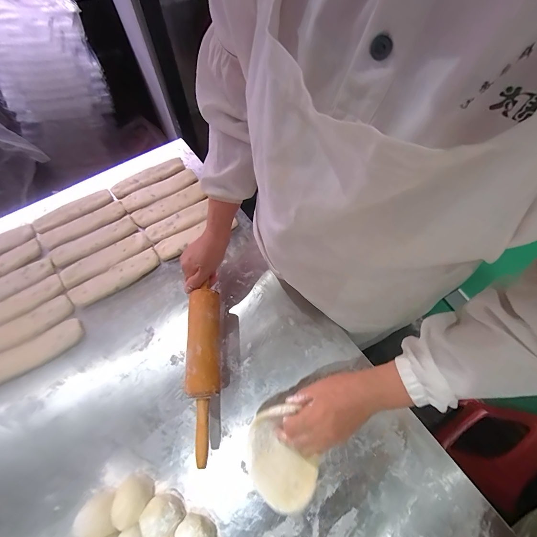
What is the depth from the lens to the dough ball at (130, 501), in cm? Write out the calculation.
Edge pixels: (147, 475), (115, 527)
Real span parallel to the image plane ≈ 9.0 cm
Span in pixels = √((147 - 115)² + (527 - 475)²) = 61 px
Focal length ≈ 280 px
Depth = focal length × real span / span in pixels = 280 × 9.0 / 61 = 41.3 cm
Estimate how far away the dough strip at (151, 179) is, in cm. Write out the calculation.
Edge pixels: (112, 193), (182, 161)
Real span parallel to the image plane ≈ 19.1 cm
Span in pixels = √((182 - 112)² + (193 - 161)²) = 77 px
Depth = focal length × real span / span in pixels = 280 × 19.1 / 77 = 69.5 cm
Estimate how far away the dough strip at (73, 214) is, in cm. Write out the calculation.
Edge pixels: (33, 228), (110, 194)
Real span parallel to the image plane ≈ 19.6 cm
Span in pixels = √((110 - 33)² + (228 - 194)²) = 84 px
Depth = focal length × real span / span in pixels = 280 × 19.6 / 84 = 65.3 cm
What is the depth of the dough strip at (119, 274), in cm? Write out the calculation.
Edge pixels: (71, 302), (158, 256)
Real span parallel to the image plane ≈ 20.5 cm
Span in pixels = √((158 - 71)² + (302 - 256)²) = 98 px
Depth = focal length × real span / span in pixels = 280 × 20.5 / 98 = 58.6 cm
